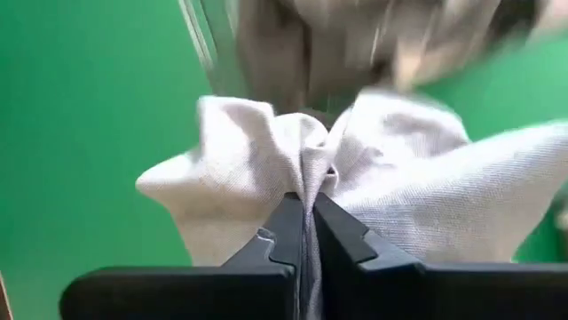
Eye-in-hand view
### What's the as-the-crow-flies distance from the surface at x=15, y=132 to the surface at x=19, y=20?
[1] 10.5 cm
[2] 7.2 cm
[1]

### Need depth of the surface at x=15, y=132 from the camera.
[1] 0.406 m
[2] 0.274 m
[2]

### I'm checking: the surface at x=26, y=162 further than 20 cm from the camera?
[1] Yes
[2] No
[1]

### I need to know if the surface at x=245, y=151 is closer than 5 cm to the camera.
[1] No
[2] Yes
[1]

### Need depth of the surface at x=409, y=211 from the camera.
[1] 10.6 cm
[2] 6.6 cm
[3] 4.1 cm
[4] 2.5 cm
[1]

